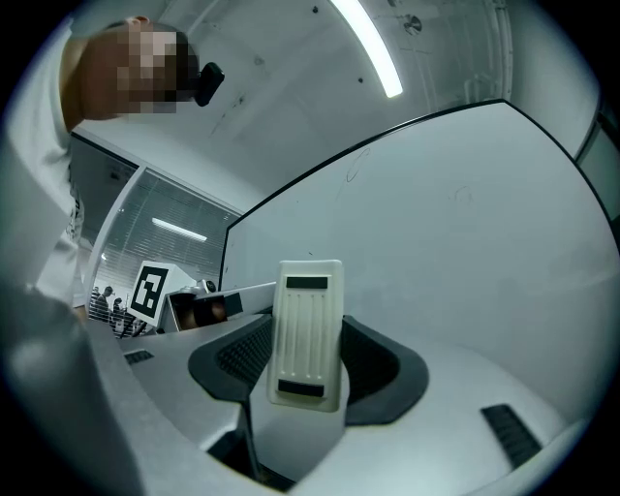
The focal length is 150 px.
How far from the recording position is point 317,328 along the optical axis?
0.092 m

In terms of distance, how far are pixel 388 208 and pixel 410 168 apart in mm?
114

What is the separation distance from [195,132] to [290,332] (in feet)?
7.401

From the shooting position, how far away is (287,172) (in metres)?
2.457

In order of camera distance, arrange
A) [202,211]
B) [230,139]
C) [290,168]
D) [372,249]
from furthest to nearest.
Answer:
[290,168], [230,139], [202,211], [372,249]

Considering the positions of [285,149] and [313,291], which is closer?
[313,291]

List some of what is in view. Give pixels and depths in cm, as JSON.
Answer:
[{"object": "white ribbed eraser", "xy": [308, 333], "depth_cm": 9.1}]

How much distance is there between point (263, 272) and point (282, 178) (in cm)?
240.6

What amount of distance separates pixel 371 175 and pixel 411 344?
336mm

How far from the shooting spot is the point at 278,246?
0.385 meters

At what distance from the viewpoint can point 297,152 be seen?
7.078 ft

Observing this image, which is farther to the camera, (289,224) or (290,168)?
(290,168)

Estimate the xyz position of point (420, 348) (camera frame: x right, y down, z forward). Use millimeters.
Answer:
(162, 149, 156)

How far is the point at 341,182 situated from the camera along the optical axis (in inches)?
13.50

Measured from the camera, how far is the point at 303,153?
2.183 meters

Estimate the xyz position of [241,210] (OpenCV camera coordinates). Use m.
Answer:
(-0.773, -0.403, 1.546)

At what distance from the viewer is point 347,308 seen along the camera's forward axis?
23.8 cm

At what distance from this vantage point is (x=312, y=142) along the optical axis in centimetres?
203.9
